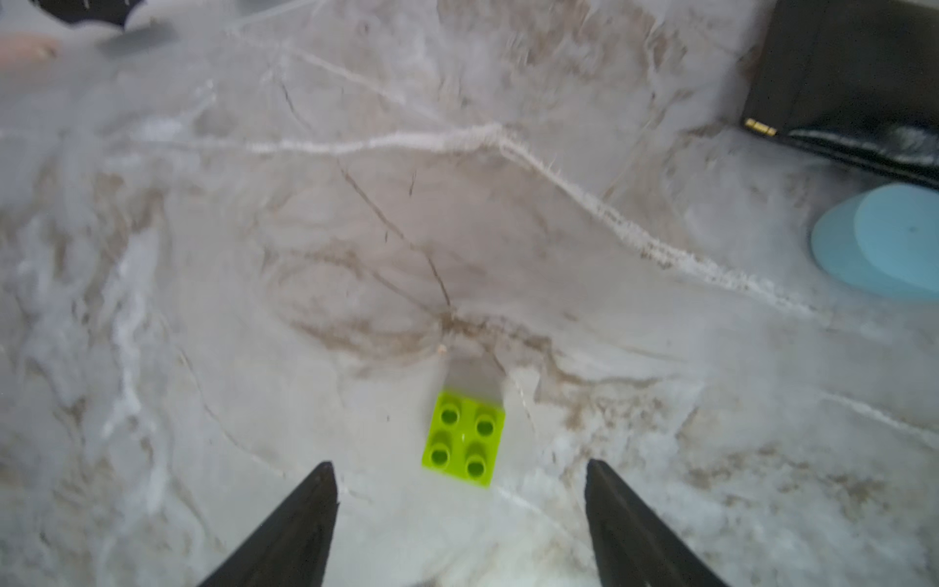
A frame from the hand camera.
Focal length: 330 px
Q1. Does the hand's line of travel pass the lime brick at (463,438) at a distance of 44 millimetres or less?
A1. Yes

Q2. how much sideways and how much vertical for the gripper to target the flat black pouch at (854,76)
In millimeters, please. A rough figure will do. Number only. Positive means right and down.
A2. 181, -103

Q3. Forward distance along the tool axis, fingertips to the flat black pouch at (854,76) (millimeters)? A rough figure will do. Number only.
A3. 118

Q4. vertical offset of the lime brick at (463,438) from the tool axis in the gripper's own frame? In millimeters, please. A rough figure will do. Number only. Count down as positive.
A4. 31

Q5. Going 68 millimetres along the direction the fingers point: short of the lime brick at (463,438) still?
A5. No

